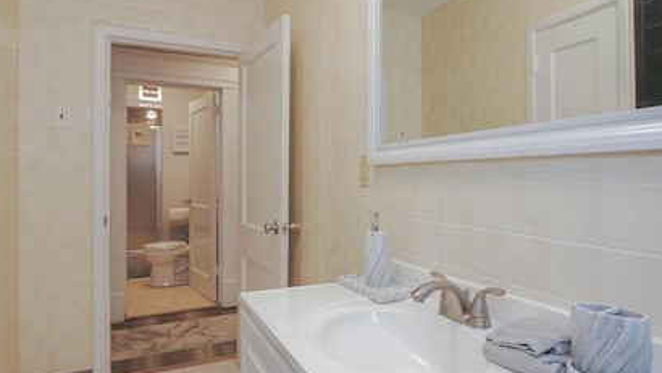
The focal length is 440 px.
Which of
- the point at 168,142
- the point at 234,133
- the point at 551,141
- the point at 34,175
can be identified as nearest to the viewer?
the point at 551,141

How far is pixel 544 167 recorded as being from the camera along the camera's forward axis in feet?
2.91

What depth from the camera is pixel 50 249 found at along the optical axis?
2.55 meters

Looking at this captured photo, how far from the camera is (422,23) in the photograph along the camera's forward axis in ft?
4.36

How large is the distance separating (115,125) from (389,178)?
289 cm

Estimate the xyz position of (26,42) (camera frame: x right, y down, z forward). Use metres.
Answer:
(-1.60, -0.76, 2.47)

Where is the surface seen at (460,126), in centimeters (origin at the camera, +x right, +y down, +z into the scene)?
(35, -16, 115)

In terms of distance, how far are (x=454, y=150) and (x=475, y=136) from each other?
74mm

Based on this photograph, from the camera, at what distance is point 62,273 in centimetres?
258

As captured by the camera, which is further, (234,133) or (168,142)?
(168,142)

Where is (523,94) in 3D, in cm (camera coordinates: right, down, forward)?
(44, -21, 96)

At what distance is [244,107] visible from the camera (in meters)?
2.76

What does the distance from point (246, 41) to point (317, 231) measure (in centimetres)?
152

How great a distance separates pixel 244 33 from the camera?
2.92 metres

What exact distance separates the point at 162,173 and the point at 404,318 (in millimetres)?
5321

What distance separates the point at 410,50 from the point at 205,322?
3.00 m

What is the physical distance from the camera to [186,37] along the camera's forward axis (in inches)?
109

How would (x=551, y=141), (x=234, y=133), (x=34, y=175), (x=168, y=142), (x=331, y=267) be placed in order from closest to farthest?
(x=551, y=141) < (x=331, y=267) < (x=34, y=175) < (x=234, y=133) < (x=168, y=142)

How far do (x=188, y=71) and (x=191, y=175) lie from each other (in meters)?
1.42

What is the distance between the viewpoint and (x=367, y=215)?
5.34 ft

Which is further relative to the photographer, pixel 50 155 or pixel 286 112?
pixel 50 155

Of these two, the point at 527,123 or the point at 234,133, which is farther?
the point at 234,133

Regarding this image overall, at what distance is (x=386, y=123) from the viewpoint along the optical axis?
1498 mm
